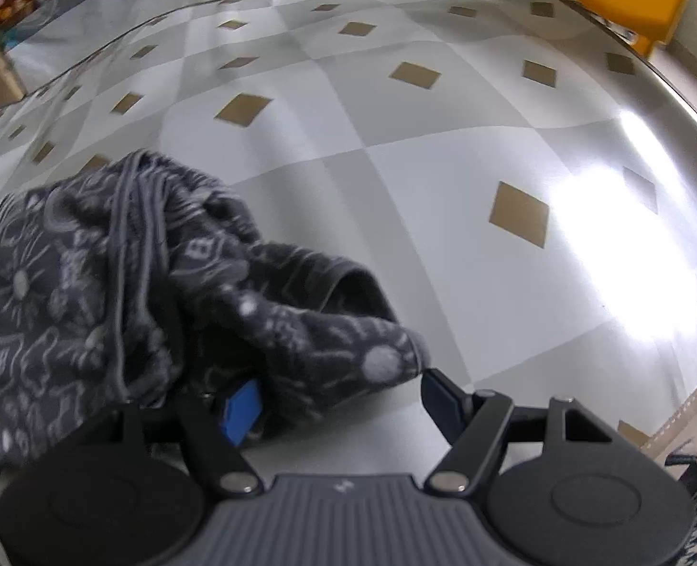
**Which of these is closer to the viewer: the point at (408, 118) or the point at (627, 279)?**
It's the point at (627, 279).

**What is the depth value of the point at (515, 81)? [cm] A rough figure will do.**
Around 32 cm.

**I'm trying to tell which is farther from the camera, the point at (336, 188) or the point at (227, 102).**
The point at (227, 102) is deeper.

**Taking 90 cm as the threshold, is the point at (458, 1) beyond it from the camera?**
No.

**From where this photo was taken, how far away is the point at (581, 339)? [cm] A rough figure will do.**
About 19 cm.

